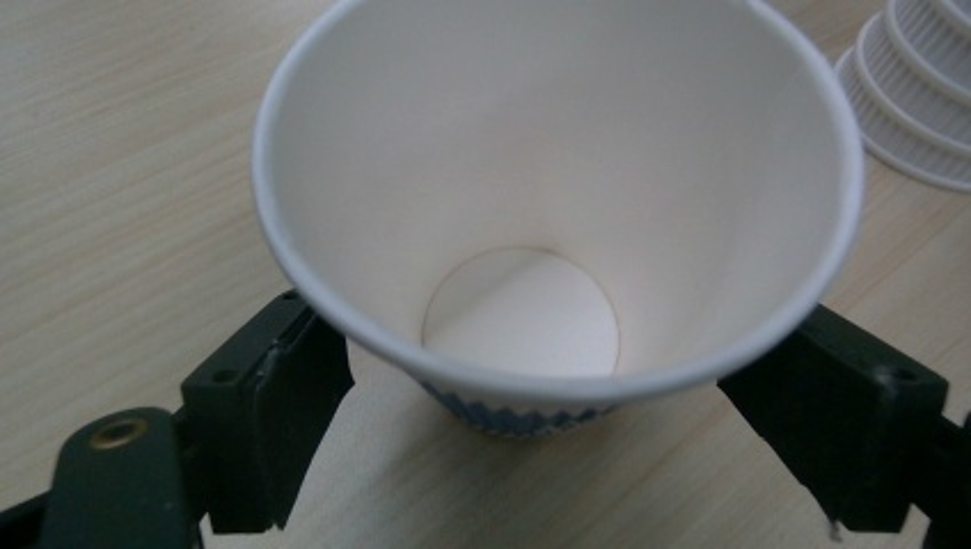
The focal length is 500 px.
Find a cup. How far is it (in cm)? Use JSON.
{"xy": [557, 172], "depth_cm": 13.8}
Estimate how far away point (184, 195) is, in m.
0.17
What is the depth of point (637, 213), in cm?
11.6
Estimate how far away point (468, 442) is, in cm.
13.6
